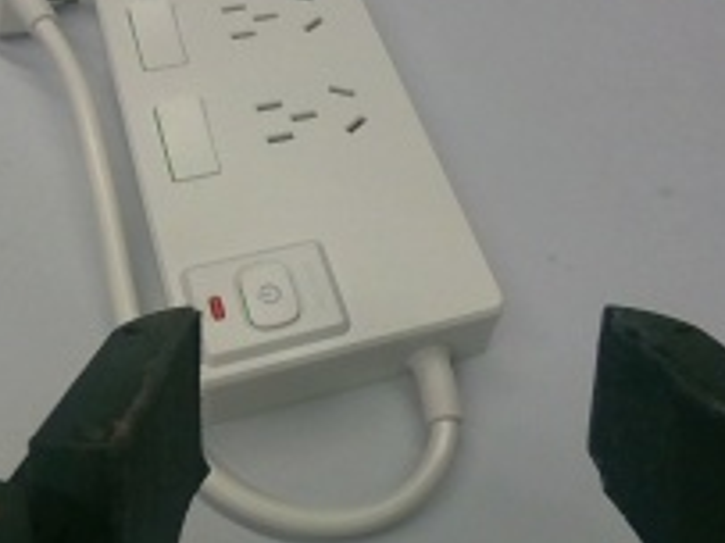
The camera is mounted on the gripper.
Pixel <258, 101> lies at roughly 23.6 cm from the camera.
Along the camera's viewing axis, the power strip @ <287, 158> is 22.6 cm out.
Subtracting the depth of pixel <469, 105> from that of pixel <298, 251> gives -7.1 cm.
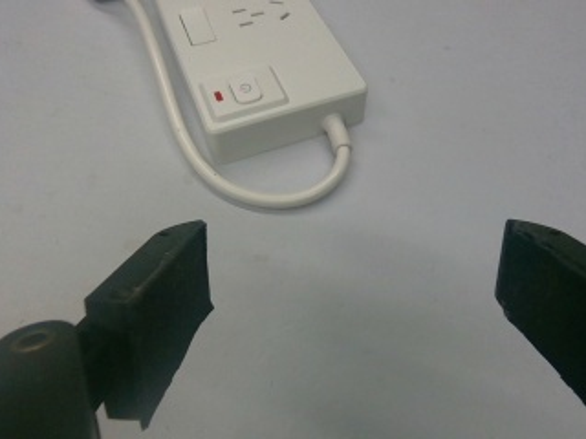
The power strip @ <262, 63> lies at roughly 21.2 cm from the camera.
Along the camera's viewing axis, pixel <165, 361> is 7.7 cm out.
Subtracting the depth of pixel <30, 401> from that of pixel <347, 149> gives 15.1 cm.
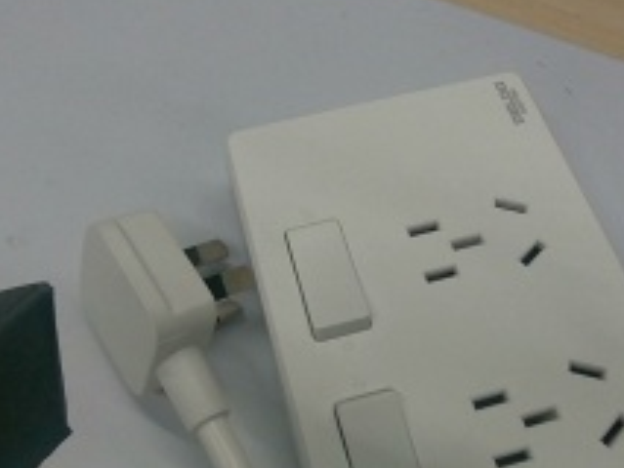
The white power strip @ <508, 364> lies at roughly 14.0 cm from the camera.
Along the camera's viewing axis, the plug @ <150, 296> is 13.7 cm out.
